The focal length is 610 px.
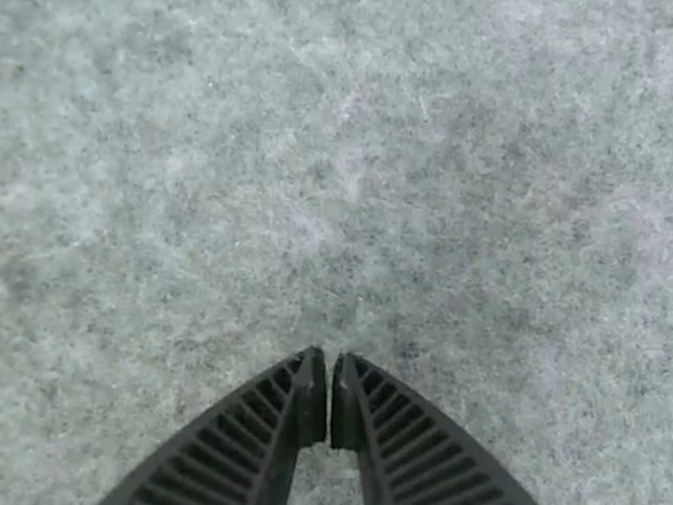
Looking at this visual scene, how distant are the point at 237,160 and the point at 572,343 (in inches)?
4.25

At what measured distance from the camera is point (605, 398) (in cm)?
17.0

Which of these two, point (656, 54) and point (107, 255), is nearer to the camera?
point (107, 255)

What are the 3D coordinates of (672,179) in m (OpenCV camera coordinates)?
(0.106, -0.023, 0.192)

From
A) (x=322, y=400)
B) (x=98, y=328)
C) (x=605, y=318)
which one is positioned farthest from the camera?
(x=605, y=318)

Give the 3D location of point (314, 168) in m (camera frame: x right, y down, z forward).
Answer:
(-0.006, -0.024, 0.176)

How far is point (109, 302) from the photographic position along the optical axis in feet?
0.521

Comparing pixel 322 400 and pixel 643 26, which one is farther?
pixel 643 26

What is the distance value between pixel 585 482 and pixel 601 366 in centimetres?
3.2

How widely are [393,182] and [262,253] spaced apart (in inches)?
1.72

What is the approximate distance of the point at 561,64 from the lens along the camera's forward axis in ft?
0.647

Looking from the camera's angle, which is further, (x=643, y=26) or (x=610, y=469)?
(x=643, y=26)

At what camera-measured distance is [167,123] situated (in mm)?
174

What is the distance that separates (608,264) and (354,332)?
0.080 m

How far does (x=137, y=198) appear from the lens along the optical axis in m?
0.167

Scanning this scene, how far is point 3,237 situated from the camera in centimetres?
16.0

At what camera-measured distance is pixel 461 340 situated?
169mm

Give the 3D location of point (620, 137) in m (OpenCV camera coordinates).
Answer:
(0.090, -0.036, 0.194)

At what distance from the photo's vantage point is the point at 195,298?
0.162 metres

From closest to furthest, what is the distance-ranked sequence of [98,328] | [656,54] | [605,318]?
[98,328] < [605,318] < [656,54]

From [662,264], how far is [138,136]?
158 mm

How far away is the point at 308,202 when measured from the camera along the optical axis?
173 millimetres

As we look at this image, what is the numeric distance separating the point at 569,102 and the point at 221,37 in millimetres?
109
